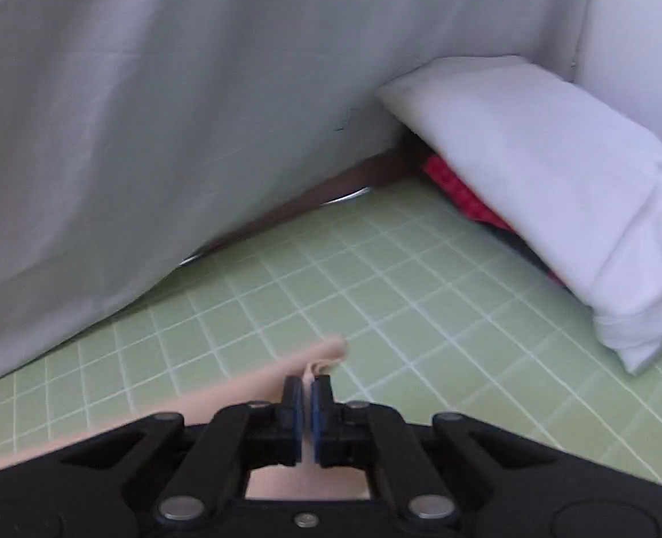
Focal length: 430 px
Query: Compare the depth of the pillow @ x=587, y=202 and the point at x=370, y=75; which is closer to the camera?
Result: pillow @ x=587, y=202
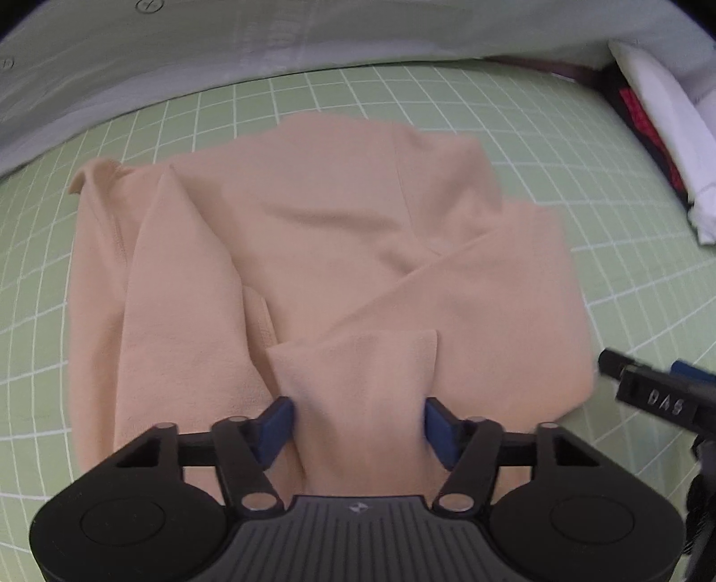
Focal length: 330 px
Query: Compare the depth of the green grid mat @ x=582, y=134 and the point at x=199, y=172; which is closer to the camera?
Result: point at x=199, y=172
